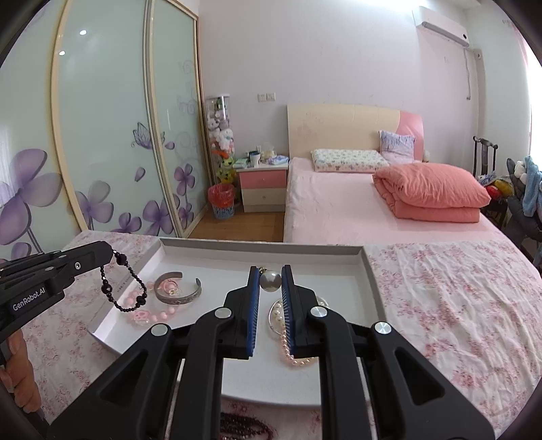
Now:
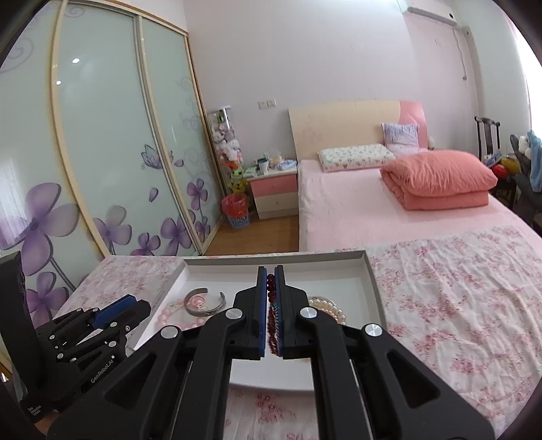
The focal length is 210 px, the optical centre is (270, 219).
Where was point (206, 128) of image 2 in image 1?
[201, 114]
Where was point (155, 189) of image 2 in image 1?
[142, 169]
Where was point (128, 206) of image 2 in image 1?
[113, 183]
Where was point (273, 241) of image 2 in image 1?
[256, 235]
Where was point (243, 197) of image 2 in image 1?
[230, 187]
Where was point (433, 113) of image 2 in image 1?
[432, 127]
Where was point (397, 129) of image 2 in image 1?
[394, 138]
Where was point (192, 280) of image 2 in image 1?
[166, 262]
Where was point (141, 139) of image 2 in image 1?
[134, 117]
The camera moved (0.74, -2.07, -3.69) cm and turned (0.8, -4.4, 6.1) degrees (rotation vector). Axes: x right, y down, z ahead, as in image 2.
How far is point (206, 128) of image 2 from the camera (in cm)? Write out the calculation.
In image 1: (201, 114)
Lens distortion: too large to triangulate
Depth by eye ≈ 200.1 cm
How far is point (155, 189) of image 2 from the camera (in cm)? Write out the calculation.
In image 1: (142, 169)
Lens distortion: too large to triangulate
Depth by eye ≈ 127.4 cm
